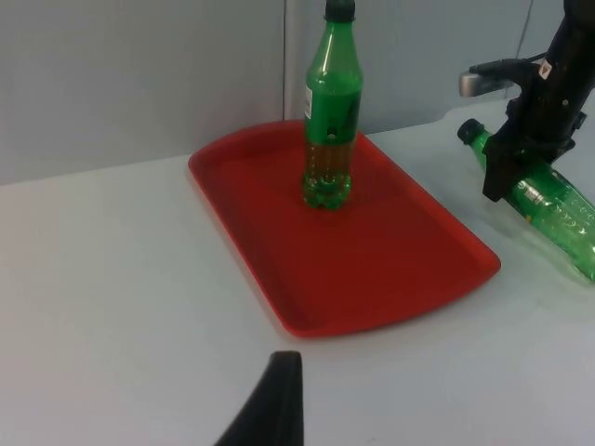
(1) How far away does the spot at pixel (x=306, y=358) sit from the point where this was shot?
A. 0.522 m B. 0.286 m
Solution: A
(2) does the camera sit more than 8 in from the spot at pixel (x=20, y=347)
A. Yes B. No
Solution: A
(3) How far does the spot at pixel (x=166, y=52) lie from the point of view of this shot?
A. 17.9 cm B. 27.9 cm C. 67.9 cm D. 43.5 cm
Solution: C
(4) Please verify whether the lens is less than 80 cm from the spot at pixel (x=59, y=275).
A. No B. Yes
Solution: B
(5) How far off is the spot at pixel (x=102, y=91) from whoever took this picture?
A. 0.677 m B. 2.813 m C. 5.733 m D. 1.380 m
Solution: A
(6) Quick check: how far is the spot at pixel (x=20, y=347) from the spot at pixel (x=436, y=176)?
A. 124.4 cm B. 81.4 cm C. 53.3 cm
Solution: C
